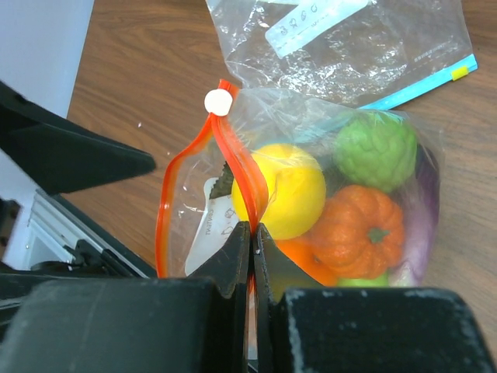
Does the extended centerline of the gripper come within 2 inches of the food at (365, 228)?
nope

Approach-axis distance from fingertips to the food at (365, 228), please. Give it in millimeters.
roughly 50 millimeters

